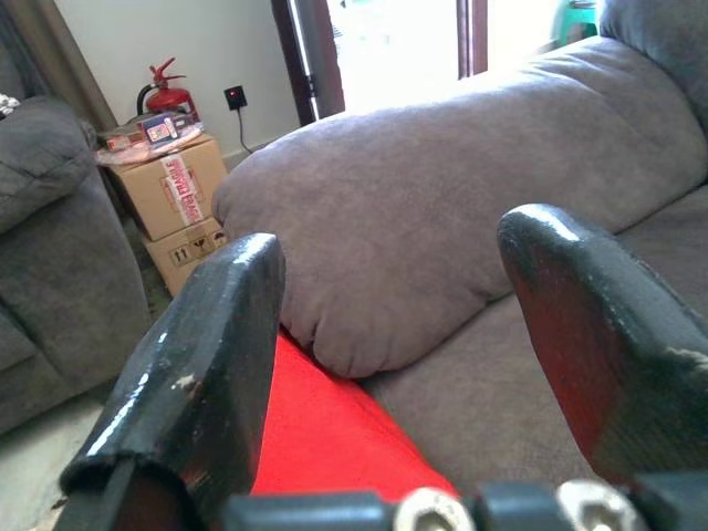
Question: Between pixel (655, 201) and pixel (415, 388), what's closest to the camera?
Answer: Pixel (415, 388)

Question: Does pixel (350, 212) sit beyond the 20 cm mark from the camera?
Answer: Yes

Question: Tell me if pixel (212, 277) is beyond 20 cm from the camera.
Answer: No

Question: What's the distance from my viewpoint to pixel (292, 263)?
Answer: Approximately 34.6 cm

Question: From the camera, how far is pixel (34, 264)?
Answer: Approximately 76.8 cm

Question: the depth at pixel (318, 259)?
Answer: Approximately 34.3 cm

Question: Estimate the real-world distance between pixel (415, 388) and pixel (292, 263).
Answer: Approximately 13.6 cm

